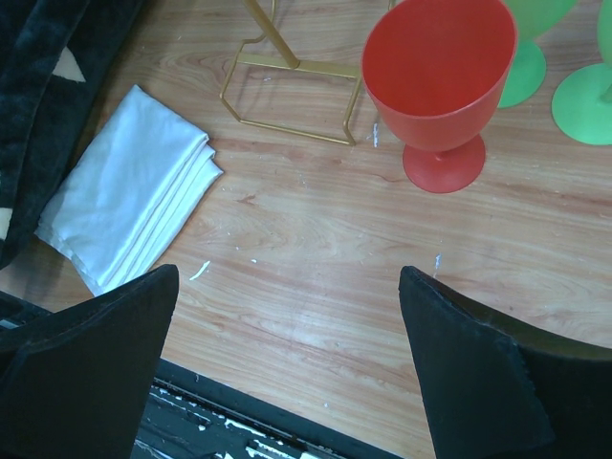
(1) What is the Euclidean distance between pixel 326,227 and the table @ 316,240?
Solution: 1.8 cm
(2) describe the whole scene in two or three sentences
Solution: A wood-grain tabletop seen from above, with two dark gripper fingers at the bottom of the frame. A red goblet stands near the top with green ones partly visible behind it, next to a gold wire stand. A folded pale cloth lies on the left beside some dark fuzzy fabric.
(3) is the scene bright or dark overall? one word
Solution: bright
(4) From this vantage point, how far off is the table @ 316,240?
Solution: 39.0 cm
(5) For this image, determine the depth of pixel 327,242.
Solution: 38.5 cm
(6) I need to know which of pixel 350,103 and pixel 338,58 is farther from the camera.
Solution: Pixel 338,58
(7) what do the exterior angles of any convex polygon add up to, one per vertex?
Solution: 360 degrees
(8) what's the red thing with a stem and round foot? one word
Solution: goblet
